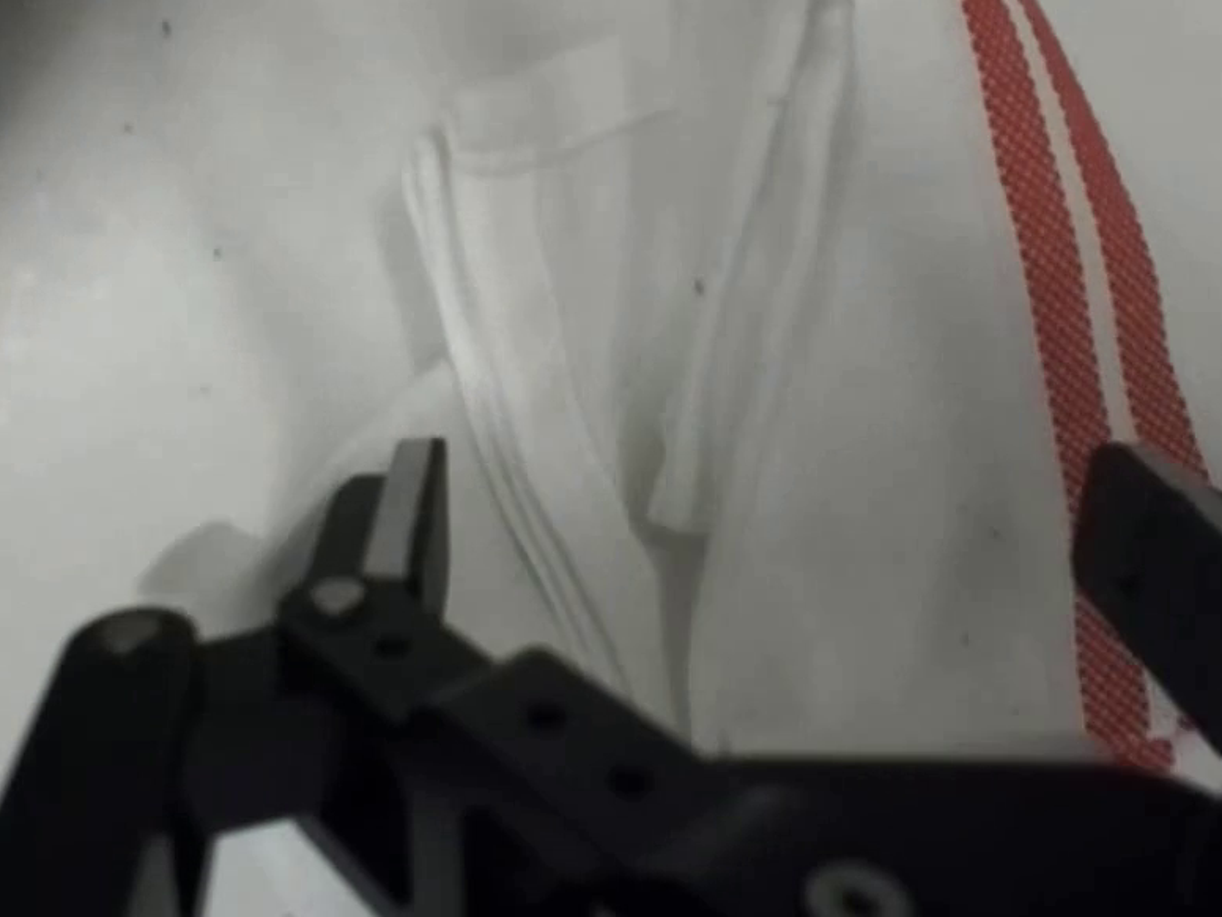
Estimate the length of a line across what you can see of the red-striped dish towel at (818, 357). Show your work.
Physical span ≈ 12.5 cm
Edge pixels: (657, 45), (1015, 737)
Span in the image = √((1015 − 657)² + (737 − 45)²) = 779 px
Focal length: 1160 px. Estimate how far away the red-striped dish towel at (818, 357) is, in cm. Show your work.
Distance from the camera = focal length × physical span / span in the image = 1160 × 12.5 / 779 = 18.6 cm
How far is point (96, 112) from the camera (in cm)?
19.1
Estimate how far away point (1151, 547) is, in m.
0.143
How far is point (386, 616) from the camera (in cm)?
11.2
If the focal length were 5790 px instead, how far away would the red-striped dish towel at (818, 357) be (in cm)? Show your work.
Distance from the camera = focal length × physical span / span in the image = 5790 × 12.5 / 779 = 92.9 cm
